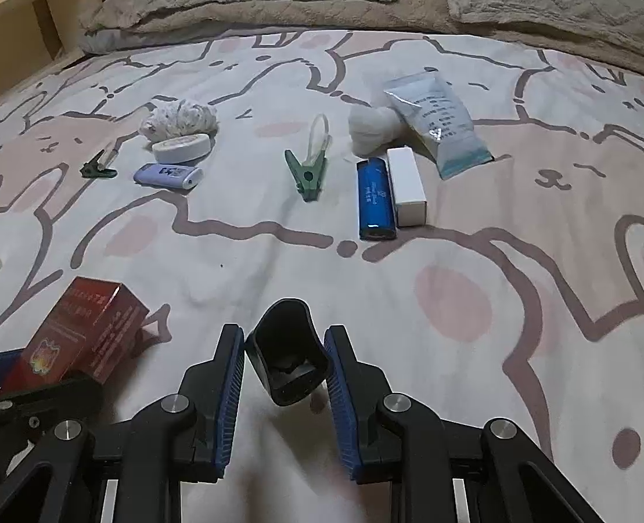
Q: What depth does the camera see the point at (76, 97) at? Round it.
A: 50 centimeters
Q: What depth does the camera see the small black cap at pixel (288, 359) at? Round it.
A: 10 centimeters
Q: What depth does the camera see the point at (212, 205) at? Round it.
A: 24 centimeters
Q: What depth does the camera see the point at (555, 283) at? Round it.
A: 18 centimeters
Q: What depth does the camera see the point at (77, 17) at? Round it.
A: 67 centimeters
